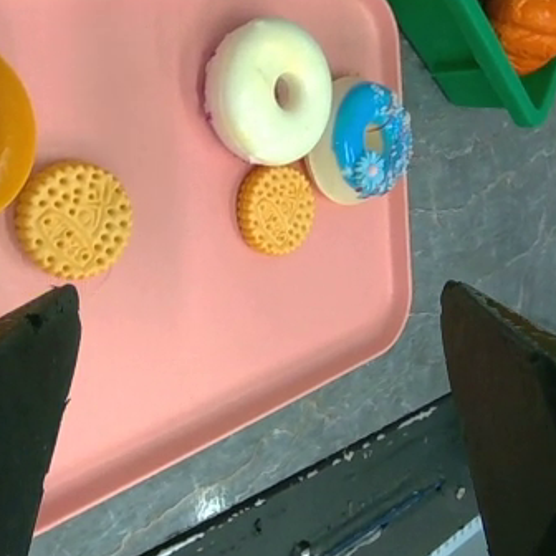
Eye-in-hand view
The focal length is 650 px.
Q: Suppose the picture is drawn on a screen starting at its bottom row. Which shows up first, the biscuit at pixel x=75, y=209 or the white donut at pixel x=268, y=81? Return JSON.
A: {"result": "the biscuit"}
Q: Which is nearer the right edge of the frame, the white donut or the biscuit? Return JSON.
A: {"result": "the white donut"}
Q: Which way would a fan aimed from the biscuit at the white donut push the air, right or left as seen by the camera? Return JSON.
A: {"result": "right"}
